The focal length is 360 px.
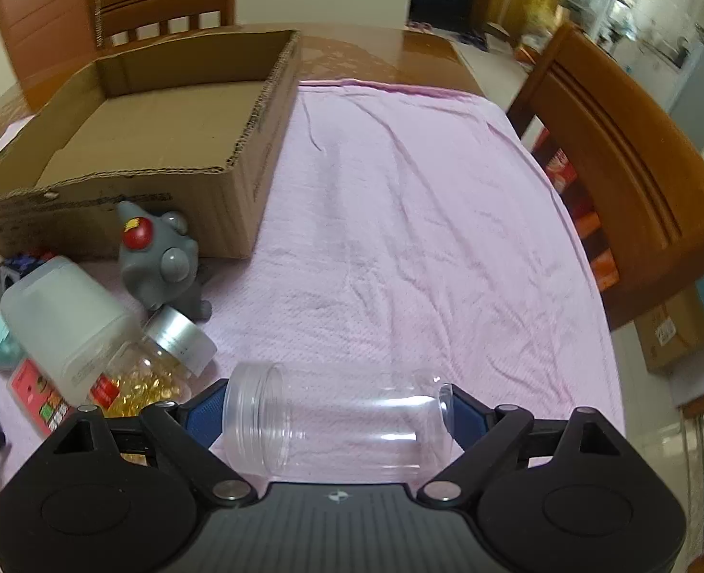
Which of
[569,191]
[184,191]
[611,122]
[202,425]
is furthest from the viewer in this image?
[569,191]

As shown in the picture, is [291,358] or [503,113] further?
[503,113]

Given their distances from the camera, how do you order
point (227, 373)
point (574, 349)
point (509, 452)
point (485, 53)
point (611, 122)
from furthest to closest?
1. point (485, 53)
2. point (611, 122)
3. point (574, 349)
4. point (227, 373)
5. point (509, 452)

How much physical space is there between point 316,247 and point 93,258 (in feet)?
0.56

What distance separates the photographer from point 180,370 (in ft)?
0.51

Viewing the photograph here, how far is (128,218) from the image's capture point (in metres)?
0.15

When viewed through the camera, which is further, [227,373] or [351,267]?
[351,267]

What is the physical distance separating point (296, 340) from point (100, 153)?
26.6 centimetres

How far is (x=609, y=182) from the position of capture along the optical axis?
312 millimetres

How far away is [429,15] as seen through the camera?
2.84 m

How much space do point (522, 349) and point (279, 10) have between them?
2.15 metres

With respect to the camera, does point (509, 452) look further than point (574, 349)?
No

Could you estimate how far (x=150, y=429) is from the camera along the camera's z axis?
71mm

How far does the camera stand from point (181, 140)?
272 mm

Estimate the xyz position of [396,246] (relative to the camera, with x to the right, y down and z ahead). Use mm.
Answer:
(30, -27, 240)

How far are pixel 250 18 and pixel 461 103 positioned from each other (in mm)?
1938

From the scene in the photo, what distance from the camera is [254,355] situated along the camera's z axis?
0.637 feet

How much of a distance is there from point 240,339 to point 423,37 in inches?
22.86

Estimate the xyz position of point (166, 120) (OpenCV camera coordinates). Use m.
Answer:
(-0.181, -0.167, 0.291)

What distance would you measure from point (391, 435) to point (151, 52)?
42.7cm

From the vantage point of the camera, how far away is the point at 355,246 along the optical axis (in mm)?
237

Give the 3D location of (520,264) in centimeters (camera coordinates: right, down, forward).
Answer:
(12.4, -1.7, 24.1)

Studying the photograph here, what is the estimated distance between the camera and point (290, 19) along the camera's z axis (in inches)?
63.21
